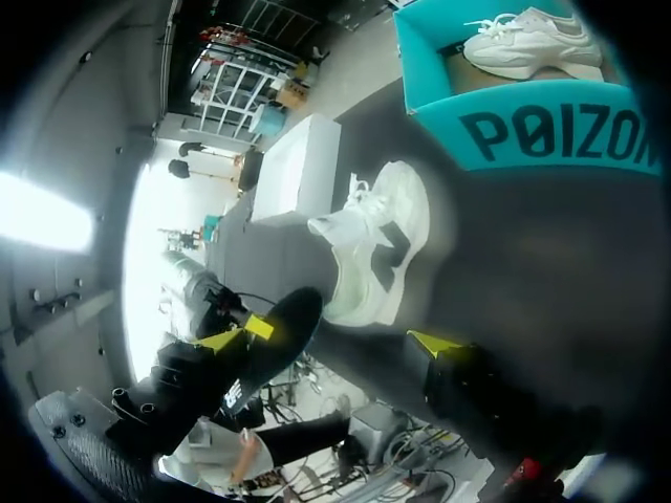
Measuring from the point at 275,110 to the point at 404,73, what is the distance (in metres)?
3.808

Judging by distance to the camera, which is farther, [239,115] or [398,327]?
[239,115]

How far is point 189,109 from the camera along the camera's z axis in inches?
135.39

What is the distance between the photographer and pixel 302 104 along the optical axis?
2.746 m

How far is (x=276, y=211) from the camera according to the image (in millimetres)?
618

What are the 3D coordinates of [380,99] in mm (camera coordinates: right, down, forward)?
(127, -381, 442)

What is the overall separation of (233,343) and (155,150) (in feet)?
17.483

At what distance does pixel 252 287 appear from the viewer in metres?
1.044

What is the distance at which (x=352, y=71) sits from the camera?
6.014 ft

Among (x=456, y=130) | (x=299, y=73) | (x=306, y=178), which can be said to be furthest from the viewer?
(x=299, y=73)

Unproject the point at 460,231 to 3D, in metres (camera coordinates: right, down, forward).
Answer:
(0.195, -0.032, 0.284)

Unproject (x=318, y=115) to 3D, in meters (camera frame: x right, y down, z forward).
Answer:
(-0.028, -0.372, 0.518)

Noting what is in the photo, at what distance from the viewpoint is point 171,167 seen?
3419 millimetres

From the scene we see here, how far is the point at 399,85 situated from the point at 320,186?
32.8 cm

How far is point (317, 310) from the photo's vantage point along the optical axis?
35.2cm

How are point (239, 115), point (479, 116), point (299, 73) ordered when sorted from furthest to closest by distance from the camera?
point (239, 115), point (299, 73), point (479, 116)

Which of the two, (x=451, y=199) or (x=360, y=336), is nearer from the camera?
(x=451, y=199)

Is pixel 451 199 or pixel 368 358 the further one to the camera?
pixel 368 358

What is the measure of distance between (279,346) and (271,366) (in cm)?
3.4

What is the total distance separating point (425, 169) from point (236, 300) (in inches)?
15.84

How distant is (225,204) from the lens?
4246 millimetres

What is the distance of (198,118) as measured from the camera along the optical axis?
12.085 feet

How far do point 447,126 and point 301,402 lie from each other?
2512 millimetres
